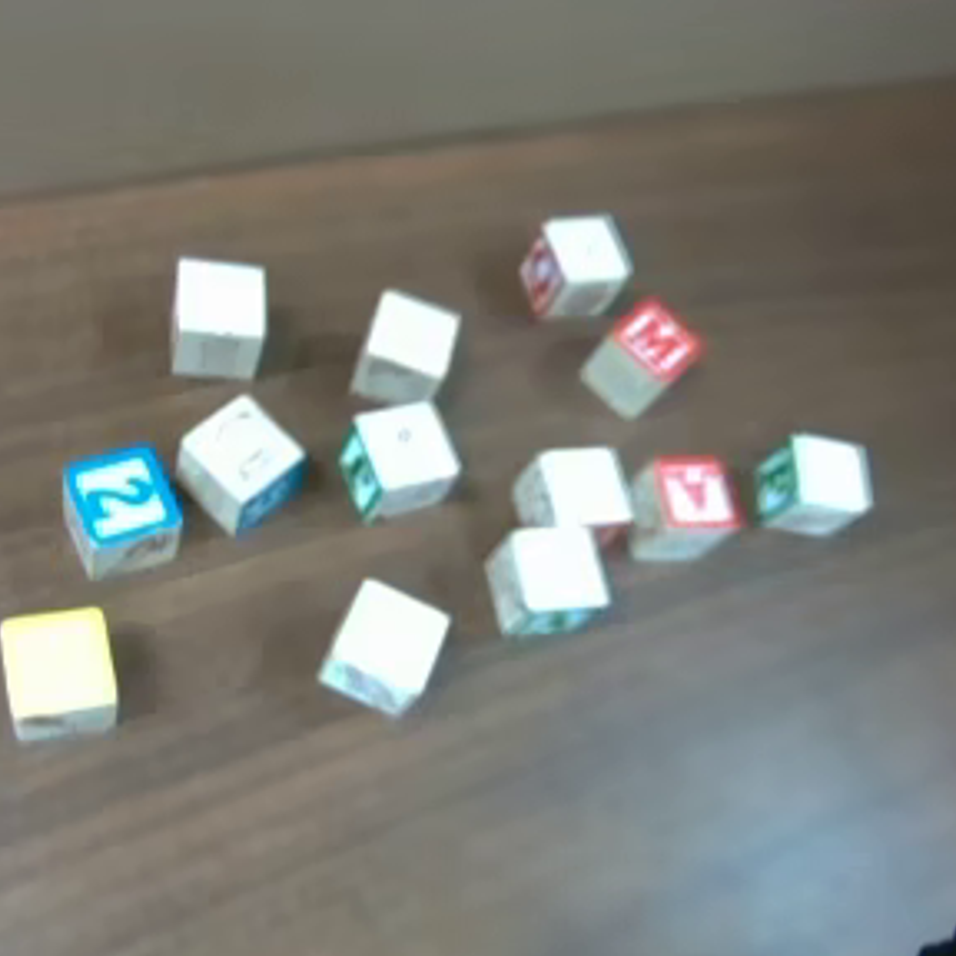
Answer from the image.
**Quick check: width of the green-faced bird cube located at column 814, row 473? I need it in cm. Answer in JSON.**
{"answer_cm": 4.3}

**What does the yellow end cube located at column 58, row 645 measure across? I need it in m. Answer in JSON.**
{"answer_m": 0.029}

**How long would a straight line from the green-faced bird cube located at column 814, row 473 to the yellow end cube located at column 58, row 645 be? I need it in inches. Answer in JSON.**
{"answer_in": 11.4}

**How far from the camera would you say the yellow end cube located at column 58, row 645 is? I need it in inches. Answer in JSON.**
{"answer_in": 12.4}

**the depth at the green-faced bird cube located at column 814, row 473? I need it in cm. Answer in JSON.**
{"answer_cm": 42.3}

